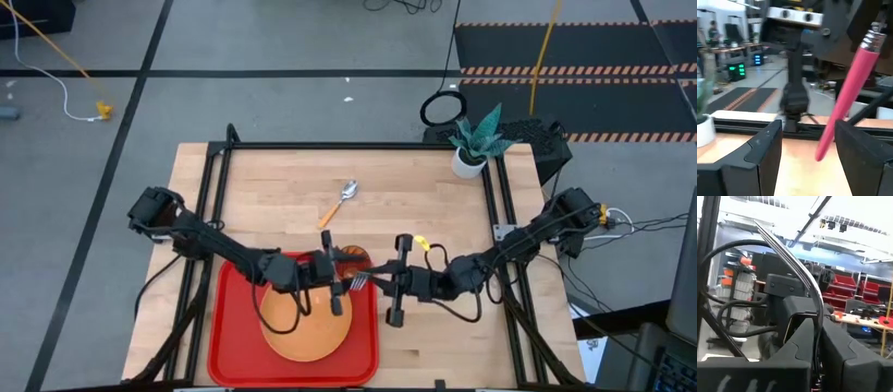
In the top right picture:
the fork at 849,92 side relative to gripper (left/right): Right.
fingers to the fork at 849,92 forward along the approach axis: 0.4 inches.
